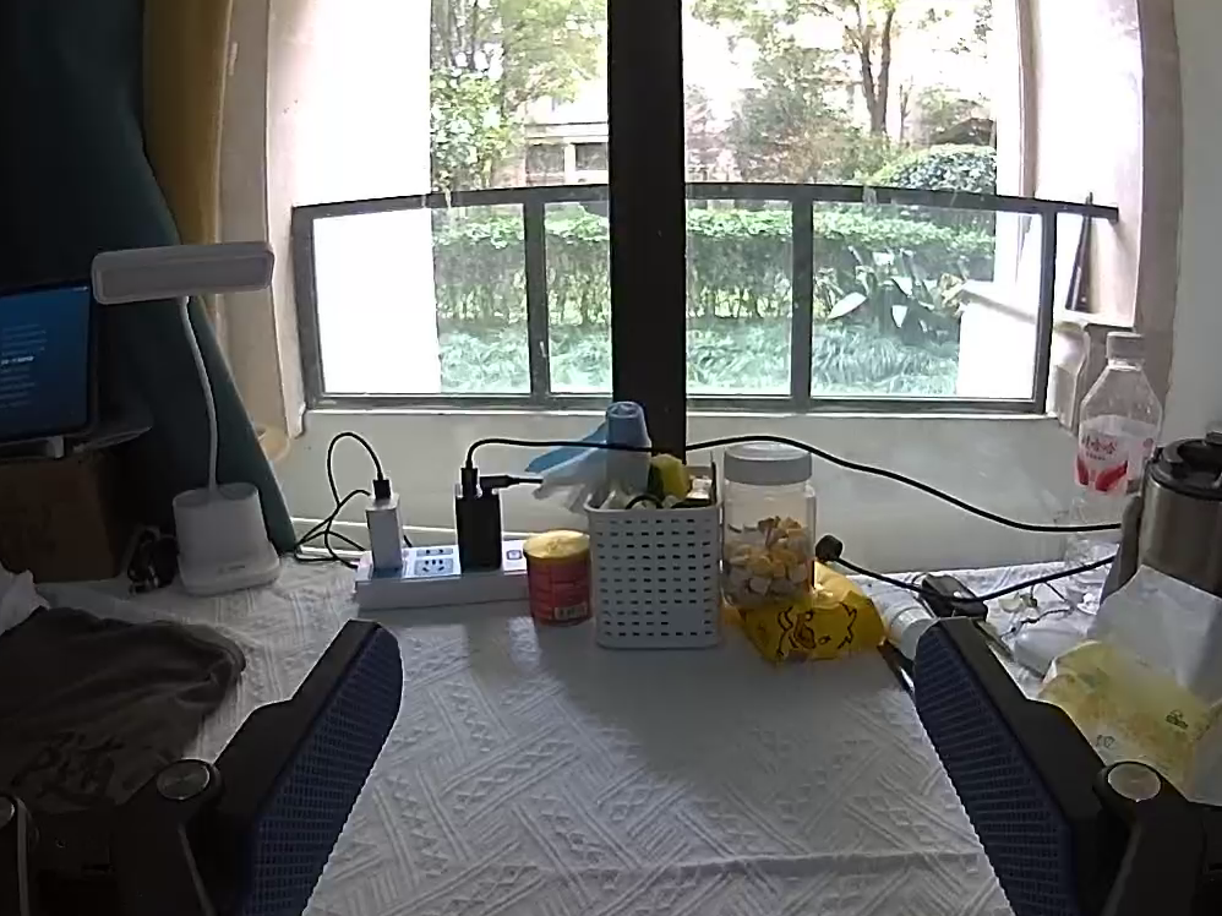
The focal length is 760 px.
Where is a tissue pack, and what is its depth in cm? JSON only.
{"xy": [1150, 696], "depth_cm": 33.6}
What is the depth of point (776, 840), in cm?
35.0
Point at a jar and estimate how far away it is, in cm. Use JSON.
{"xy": [768, 523], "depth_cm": 51.9}
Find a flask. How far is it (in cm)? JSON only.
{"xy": [1200, 519], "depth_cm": 37.0}
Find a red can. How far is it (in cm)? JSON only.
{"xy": [560, 577], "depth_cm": 56.8}
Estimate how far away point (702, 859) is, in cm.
33.7
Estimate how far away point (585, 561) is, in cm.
57.4
